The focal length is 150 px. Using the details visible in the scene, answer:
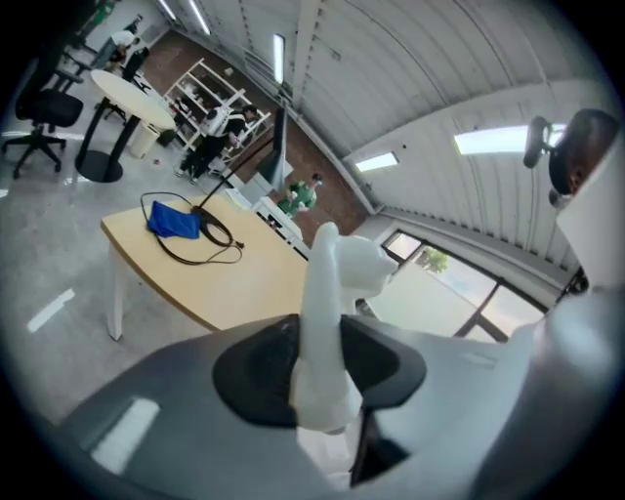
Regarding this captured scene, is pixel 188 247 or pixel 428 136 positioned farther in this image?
pixel 428 136

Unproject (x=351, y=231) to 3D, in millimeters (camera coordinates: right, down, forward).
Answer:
(1100, -382, 4062)

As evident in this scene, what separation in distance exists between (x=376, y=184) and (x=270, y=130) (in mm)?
2831

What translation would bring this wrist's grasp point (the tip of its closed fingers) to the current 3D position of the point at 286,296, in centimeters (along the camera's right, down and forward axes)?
(-11.9, 16.9, 50.8)

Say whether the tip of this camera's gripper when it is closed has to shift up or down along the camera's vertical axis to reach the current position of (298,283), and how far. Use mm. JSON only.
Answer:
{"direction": "down", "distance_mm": 164}

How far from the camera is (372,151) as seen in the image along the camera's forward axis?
7.854ft

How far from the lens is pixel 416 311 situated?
191.5cm

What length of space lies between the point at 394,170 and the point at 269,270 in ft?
9.187

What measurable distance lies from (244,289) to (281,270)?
13.08 inches

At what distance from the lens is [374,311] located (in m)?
2.422

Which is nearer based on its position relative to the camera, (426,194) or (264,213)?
(426,194)

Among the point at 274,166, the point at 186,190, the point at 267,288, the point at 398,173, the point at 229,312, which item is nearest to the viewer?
the point at 229,312

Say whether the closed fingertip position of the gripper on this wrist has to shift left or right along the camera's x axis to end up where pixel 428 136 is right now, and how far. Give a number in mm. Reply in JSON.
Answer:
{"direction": "right", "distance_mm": 1399}

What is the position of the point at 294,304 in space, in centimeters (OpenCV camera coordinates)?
(-7.7, 25.8, 61.8)

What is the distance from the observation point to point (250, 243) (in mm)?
694

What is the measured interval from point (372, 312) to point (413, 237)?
1846 mm

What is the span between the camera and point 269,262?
28.30 inches

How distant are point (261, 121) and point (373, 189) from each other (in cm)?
304.3

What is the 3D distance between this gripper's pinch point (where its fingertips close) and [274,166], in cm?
47.0

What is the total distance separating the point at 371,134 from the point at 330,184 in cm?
167.9

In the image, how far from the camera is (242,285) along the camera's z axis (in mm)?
444

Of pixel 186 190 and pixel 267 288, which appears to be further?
pixel 186 190

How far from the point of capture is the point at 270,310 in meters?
0.465

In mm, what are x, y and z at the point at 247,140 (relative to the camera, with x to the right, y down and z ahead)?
(-1490, -2442, 2830)

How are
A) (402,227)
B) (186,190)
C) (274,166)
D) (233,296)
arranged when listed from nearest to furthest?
(233,296), (274,166), (186,190), (402,227)

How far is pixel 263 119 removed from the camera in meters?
2.403

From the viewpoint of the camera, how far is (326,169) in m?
3.458
